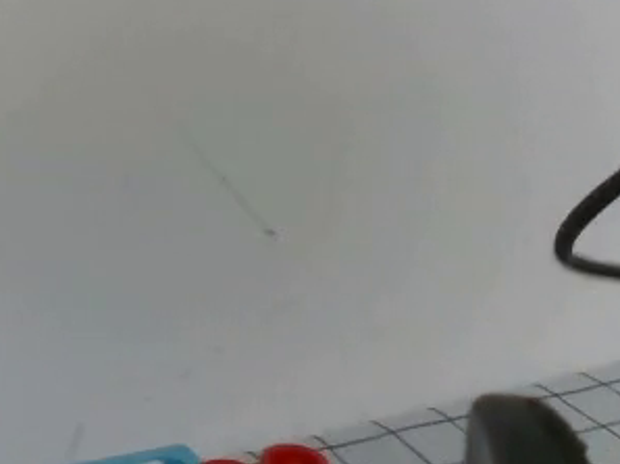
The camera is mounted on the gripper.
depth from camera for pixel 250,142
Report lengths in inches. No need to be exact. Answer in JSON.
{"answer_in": 25}
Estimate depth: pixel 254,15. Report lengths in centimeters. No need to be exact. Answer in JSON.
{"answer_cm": 60}
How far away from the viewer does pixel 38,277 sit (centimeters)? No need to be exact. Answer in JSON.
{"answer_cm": 58}
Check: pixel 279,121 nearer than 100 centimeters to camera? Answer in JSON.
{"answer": true}
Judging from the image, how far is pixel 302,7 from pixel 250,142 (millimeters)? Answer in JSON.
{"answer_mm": 71}
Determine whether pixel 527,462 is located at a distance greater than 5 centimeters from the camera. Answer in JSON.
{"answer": true}
